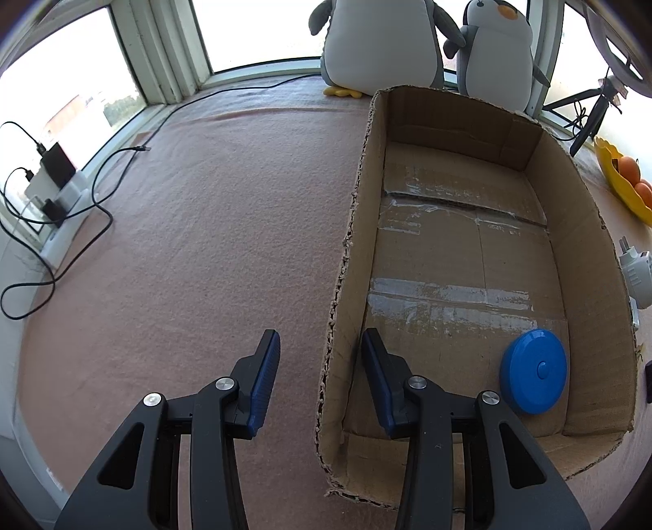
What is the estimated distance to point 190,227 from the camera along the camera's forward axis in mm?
188

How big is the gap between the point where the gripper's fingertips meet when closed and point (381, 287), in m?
0.046

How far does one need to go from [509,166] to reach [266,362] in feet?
0.897

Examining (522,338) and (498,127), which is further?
(498,127)

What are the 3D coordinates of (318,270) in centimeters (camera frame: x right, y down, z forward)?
(-0.2, 0.0, 15.7)

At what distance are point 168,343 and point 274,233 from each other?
0.351 ft

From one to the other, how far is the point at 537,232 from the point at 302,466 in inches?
9.34

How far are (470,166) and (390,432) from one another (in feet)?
0.744

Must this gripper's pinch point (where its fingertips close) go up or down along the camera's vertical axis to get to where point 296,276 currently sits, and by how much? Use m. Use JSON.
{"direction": "up", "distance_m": 0.032}

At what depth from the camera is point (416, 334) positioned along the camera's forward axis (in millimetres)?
128

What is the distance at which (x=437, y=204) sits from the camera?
0.170m

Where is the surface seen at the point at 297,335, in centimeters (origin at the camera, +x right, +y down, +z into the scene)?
(-1.4, 3.6, 13.8)

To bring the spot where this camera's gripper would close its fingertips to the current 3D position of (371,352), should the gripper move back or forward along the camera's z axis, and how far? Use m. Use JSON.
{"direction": "back", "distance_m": 0.031}

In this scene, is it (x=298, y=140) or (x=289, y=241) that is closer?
(x=289, y=241)

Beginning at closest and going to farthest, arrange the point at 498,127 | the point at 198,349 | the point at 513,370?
the point at 513,370, the point at 198,349, the point at 498,127

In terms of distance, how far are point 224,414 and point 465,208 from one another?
0.647ft

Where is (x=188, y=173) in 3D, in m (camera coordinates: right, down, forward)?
(-0.143, -0.105, 0.228)

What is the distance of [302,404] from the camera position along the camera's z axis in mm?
119

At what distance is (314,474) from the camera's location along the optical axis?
9.9 centimetres

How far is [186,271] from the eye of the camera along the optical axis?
167 mm

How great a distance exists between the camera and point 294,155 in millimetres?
220

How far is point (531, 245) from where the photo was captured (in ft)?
0.480

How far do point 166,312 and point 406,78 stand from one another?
37.6 centimetres

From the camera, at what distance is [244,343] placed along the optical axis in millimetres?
138

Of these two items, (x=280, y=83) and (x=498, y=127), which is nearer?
(x=498, y=127)

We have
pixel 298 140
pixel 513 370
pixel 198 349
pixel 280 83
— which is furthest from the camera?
pixel 280 83

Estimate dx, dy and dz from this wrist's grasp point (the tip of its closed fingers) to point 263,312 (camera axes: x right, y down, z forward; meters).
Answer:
(-0.035, -0.010, 0.016)
